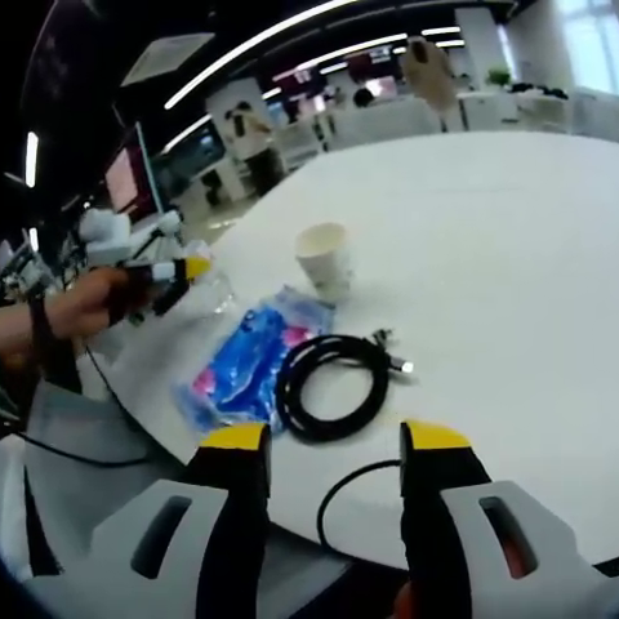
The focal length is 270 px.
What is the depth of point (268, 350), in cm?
27.7
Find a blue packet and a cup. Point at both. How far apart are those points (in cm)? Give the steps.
Blue packet: pixel (231, 392), depth: about 23.8 cm
Cup: pixel (323, 258), depth: about 28.2 cm
Offset across the image: about 15.7 cm
Depth offset = 28.2 - 23.8 = 4.4 cm
Distance = sqrt(offset across the image^2 + depth offset^2) = sqrt(15.7^2 + 4.4^2) = 16.3 cm
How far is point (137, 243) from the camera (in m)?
0.477
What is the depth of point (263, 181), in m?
3.161
